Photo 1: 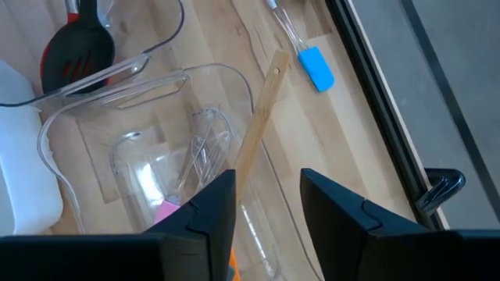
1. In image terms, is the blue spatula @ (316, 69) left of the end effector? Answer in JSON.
{"estimate": false}
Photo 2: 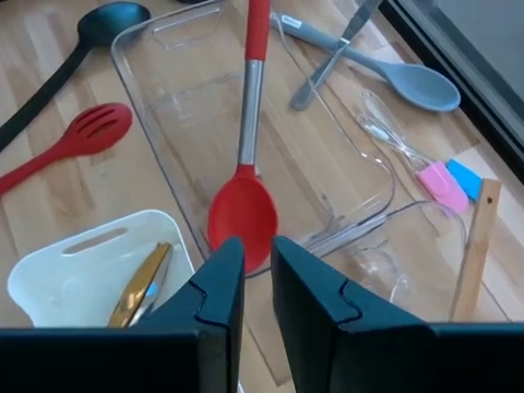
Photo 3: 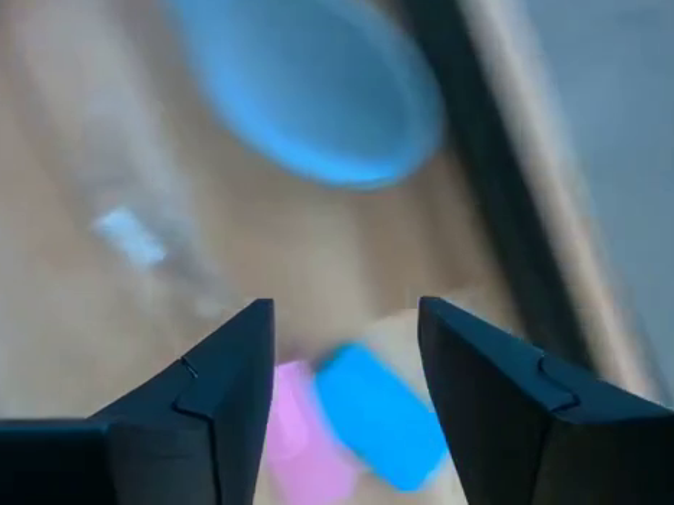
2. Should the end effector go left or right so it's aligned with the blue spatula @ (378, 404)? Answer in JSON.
{"estimate": "right"}
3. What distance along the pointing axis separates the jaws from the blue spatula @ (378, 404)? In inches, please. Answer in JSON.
{"estimate_in": 1.8}
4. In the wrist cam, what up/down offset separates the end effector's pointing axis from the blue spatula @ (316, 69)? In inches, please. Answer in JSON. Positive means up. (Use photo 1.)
{"up_in": 0.9}
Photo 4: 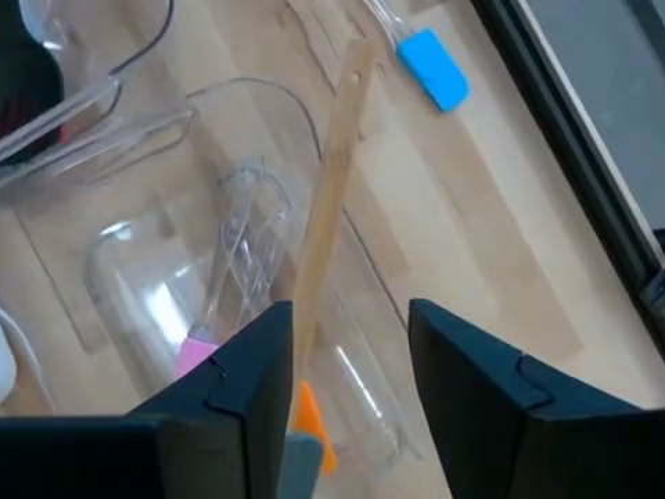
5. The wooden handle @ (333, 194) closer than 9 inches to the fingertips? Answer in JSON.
{"estimate": true}
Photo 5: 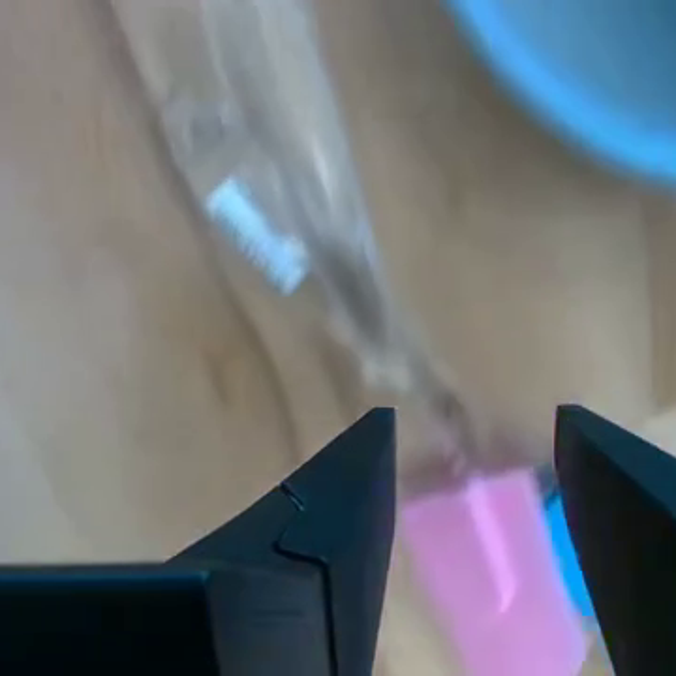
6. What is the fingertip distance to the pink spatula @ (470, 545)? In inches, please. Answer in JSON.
{"estimate_in": 1.5}
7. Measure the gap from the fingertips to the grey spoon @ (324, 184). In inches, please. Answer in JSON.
{"estimate_in": 2.4}
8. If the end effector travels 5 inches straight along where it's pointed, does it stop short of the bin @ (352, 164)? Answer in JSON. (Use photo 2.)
{"estimate": true}
